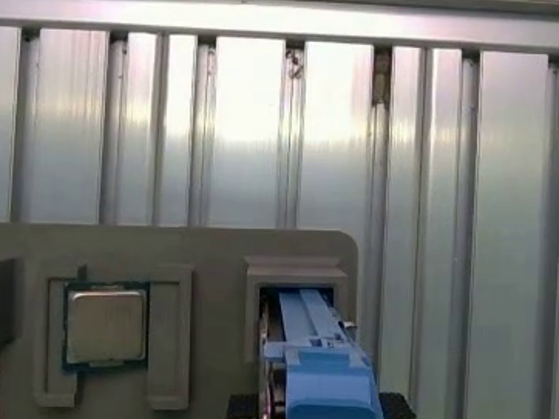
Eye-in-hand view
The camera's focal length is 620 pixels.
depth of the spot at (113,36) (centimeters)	28
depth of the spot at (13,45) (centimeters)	27
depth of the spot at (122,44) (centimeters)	28
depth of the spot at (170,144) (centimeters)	28
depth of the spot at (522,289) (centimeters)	28
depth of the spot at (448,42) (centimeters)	28
